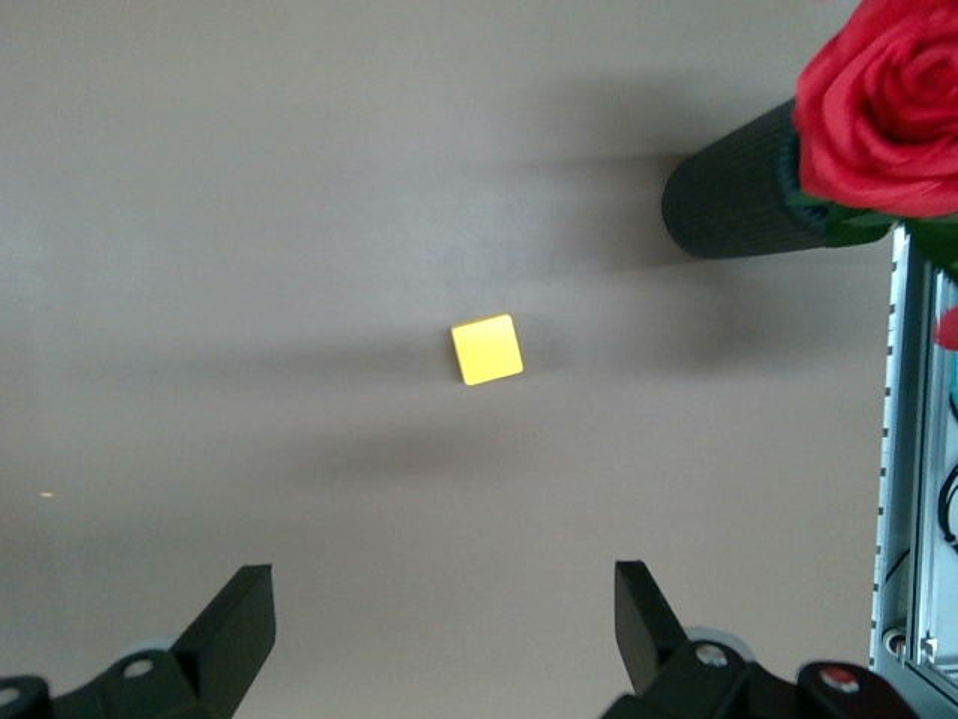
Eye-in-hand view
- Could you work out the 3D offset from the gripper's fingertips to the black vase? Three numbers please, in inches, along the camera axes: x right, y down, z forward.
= [7.2, -6.8, 9.0]
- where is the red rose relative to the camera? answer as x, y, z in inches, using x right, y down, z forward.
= [7.0, -4.7, 10.0]
